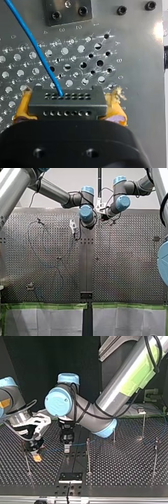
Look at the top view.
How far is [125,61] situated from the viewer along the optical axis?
0.255 meters

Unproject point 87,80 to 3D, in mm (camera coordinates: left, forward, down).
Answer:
(-4, 261, -5)

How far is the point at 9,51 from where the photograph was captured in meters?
0.256

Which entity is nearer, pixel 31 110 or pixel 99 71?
pixel 31 110

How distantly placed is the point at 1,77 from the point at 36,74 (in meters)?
0.046

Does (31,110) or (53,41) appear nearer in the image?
(31,110)

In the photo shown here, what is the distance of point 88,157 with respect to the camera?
0.234 feet

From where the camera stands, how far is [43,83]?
0.264m

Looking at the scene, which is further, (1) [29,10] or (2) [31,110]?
(1) [29,10]

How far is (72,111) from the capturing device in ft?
0.379

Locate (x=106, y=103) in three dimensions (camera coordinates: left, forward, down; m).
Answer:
(-0.012, 0.116, 0.011)

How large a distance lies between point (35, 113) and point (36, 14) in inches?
6.48

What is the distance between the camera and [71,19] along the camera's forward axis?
0.239 meters

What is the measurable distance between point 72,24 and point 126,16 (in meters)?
0.061

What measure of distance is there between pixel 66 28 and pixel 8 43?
75 mm

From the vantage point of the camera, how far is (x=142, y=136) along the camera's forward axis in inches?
10.89

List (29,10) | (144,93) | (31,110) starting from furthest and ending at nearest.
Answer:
(144,93) → (29,10) → (31,110)

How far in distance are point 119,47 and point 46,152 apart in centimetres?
19.8

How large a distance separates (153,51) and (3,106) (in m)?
0.201

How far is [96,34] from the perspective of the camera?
0.812 feet

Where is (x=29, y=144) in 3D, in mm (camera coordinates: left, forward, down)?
(20, 76, 22)

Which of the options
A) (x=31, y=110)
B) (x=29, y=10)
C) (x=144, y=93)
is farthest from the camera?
(x=144, y=93)

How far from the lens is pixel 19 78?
0.865 feet
